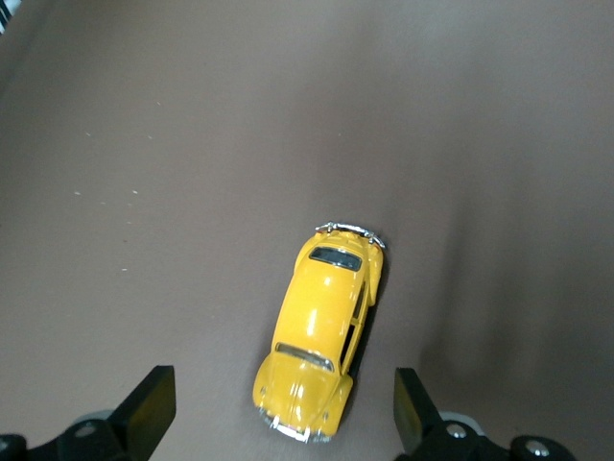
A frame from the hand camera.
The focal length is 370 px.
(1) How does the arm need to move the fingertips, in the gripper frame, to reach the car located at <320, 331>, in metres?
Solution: 0.015 metres to the right, 0.018 metres up and 0.006 metres forward
